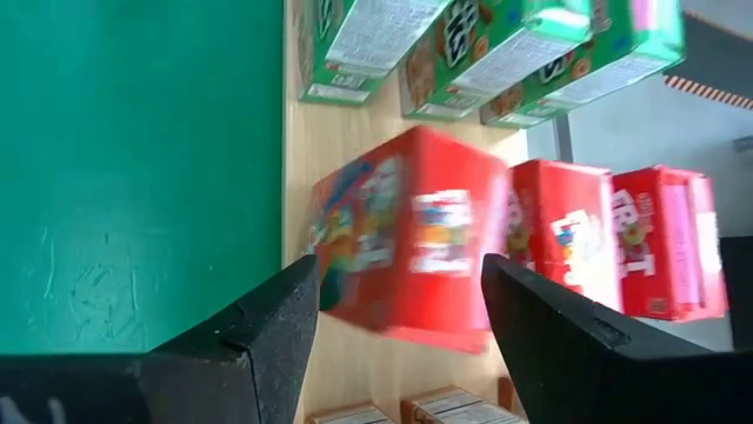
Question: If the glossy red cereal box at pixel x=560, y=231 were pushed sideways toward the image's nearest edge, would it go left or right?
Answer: right

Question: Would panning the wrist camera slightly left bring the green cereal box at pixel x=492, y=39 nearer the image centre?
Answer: no

